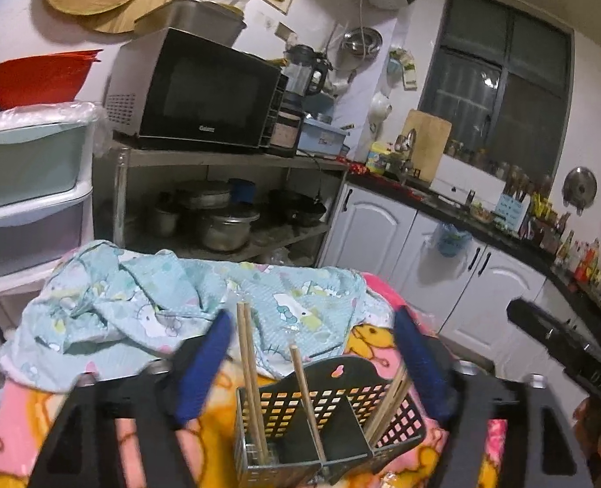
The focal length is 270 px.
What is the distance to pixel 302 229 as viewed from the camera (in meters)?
1.346

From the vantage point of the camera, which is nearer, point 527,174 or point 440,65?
point 527,174

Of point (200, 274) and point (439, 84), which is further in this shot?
point (439, 84)

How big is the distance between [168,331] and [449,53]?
2.426 m

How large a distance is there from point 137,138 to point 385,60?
1600 mm

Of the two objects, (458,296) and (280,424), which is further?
(458,296)

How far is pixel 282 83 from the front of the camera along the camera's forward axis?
766 mm

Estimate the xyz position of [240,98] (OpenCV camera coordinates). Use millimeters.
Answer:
(-162, -392, 644)

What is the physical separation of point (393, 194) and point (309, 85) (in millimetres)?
706

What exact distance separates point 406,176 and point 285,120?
1066 mm

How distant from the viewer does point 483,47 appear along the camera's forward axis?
4.339ft

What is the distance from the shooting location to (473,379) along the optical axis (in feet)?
0.206

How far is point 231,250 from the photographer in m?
0.933

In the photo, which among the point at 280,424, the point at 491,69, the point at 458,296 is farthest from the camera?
the point at 491,69

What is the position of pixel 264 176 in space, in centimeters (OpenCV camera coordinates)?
(-20.0, -37.4, 145.7)

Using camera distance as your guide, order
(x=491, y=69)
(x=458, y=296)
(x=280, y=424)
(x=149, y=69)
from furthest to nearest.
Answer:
(x=491, y=69) > (x=458, y=296) > (x=149, y=69) > (x=280, y=424)

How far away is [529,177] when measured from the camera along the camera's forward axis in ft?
4.450

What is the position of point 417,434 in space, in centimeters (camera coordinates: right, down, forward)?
(11.6, 19.1, 20.4)

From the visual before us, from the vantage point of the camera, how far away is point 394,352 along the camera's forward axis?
47.0 cm

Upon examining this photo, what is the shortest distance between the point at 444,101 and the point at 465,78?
0.283 meters

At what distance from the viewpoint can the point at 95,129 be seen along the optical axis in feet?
1.372

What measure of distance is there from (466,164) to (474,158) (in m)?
0.087

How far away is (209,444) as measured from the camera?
233mm
